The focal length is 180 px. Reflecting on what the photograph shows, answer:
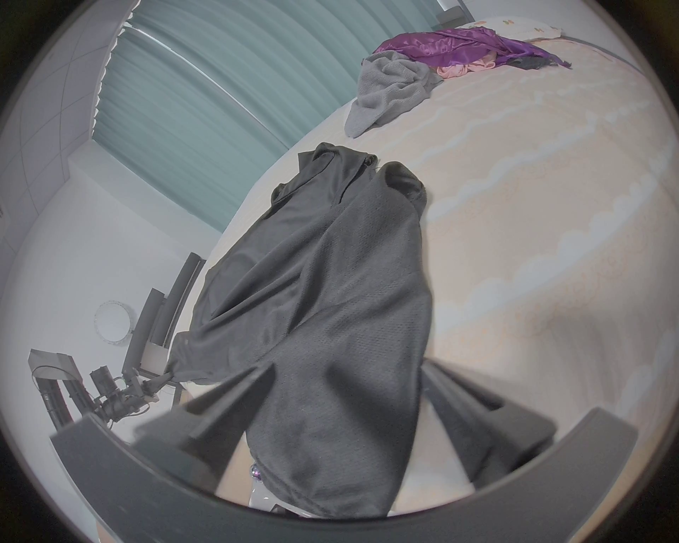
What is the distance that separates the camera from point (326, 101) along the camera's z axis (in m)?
1.114

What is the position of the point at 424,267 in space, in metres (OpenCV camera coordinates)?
(0.053, -0.002, 0.108)

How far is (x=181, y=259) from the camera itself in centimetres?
186.7

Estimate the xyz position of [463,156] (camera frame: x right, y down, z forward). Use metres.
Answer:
(0.110, -0.101, 0.126)

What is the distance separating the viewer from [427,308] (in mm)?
93

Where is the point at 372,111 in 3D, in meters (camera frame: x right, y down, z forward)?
(0.061, -0.292, 0.267)

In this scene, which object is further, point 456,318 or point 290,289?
point 290,289

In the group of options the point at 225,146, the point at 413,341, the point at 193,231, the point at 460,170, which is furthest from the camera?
the point at 193,231

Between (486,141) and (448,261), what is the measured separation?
13.0 centimetres

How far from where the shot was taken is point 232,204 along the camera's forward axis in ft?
6.482

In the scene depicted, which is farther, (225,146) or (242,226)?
(225,146)

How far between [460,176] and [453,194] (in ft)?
0.069

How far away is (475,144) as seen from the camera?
121 mm

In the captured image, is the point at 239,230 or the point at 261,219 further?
the point at 239,230

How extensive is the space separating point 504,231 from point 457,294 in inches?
1.88

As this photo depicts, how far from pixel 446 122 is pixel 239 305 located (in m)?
0.350

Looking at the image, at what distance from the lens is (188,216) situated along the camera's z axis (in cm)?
198.7

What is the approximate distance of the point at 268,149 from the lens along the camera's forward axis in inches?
56.79

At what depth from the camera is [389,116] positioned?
25.6 centimetres

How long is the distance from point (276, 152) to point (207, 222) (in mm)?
1502

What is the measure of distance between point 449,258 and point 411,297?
3.3 centimetres

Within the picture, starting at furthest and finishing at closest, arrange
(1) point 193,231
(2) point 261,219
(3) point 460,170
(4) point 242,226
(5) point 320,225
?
(1) point 193,231, (4) point 242,226, (2) point 261,219, (5) point 320,225, (3) point 460,170

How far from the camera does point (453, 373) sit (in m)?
0.073
